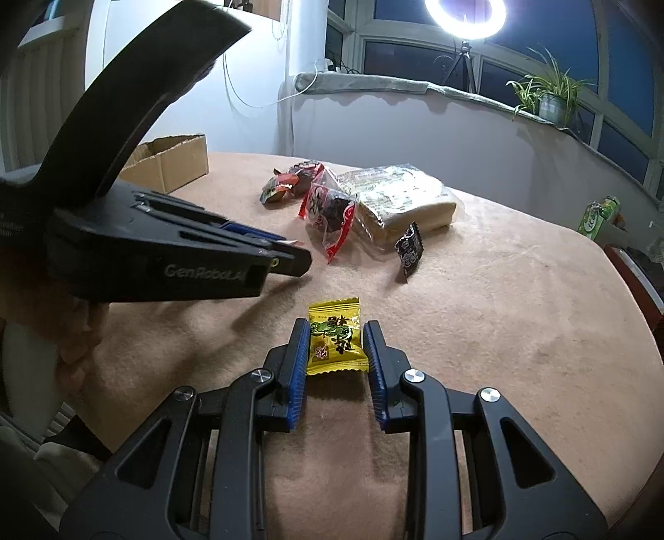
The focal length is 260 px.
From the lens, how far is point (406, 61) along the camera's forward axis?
3.561ft

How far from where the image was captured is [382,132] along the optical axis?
2.286 feet

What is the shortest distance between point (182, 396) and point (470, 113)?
81.8 cm

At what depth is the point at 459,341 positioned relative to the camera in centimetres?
13.2

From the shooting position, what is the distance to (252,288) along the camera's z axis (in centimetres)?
9.3

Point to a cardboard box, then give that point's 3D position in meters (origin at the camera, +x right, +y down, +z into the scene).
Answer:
(174, 160), at (-0.210, -0.134, 0.273)

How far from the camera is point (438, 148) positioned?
660 millimetres

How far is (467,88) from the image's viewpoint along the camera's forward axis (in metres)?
1.044

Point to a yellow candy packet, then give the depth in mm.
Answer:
[335, 343], 110 mm

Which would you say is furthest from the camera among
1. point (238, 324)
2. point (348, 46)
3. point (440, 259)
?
point (348, 46)

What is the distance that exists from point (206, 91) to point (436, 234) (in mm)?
575

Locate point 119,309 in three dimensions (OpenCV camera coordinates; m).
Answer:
(-0.147, 0.033, 0.128)

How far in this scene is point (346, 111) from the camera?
69.6 cm

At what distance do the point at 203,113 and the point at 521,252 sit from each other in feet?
2.125

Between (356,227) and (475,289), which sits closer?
(475,289)

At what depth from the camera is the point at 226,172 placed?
0.351 meters

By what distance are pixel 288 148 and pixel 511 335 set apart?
0.868 meters

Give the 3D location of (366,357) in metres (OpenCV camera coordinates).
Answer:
(0.015, 0.042, 0.106)

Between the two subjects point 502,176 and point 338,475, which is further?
point 502,176
